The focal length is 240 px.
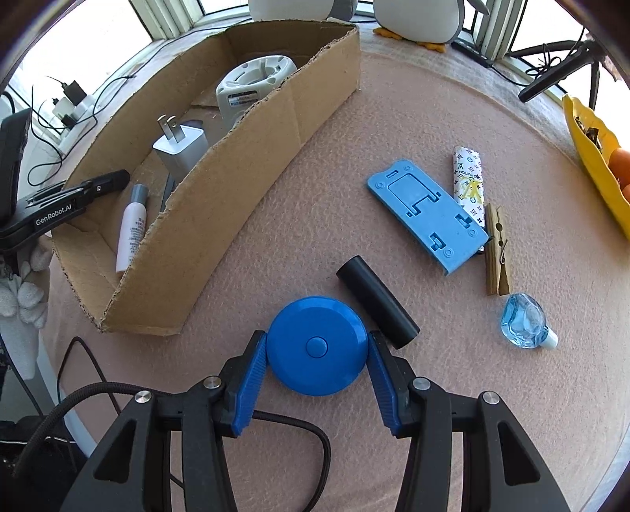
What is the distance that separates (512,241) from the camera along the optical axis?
128 millimetres

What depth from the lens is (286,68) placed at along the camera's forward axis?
0.108 metres

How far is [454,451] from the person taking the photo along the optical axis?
103mm

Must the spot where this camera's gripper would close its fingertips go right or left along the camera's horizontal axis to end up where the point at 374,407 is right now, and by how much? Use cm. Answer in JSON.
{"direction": "right", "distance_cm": 3.1}

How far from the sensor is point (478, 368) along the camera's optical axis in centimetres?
11.5

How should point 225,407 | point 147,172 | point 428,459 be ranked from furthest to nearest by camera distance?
1. point 147,172
2. point 225,407
3. point 428,459

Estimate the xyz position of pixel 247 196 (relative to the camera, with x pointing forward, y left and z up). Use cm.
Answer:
(13.0, 3.9, 4.4)

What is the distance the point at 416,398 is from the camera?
7.0 cm

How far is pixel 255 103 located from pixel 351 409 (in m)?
0.162

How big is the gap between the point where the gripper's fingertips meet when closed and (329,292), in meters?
0.028

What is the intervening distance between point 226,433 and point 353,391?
0.078m

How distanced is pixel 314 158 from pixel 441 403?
0.518 feet

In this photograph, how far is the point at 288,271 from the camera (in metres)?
0.139

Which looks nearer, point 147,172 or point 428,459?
point 428,459

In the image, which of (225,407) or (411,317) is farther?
(411,317)

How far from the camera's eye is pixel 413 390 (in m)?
0.072

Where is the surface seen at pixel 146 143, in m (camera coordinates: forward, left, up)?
(0.172, 0.169, 0.130)

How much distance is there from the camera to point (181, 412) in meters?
0.064

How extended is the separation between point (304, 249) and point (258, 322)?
0.050m

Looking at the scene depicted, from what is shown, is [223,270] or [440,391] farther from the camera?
[223,270]

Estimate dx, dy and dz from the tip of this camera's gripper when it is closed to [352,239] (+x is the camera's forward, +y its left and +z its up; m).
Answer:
(0.011, -0.020, 0.057)

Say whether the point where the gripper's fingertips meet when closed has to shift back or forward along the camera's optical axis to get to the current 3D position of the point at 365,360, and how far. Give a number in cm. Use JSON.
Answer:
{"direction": "back", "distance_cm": 1.8}

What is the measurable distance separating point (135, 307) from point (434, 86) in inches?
11.63

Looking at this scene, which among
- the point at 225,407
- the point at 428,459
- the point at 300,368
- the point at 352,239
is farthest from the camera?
the point at 352,239

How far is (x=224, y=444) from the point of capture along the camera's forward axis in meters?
0.119

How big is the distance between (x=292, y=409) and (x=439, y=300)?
0.104m

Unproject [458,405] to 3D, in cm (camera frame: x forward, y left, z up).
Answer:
(6.7, -5.0, -4.6)
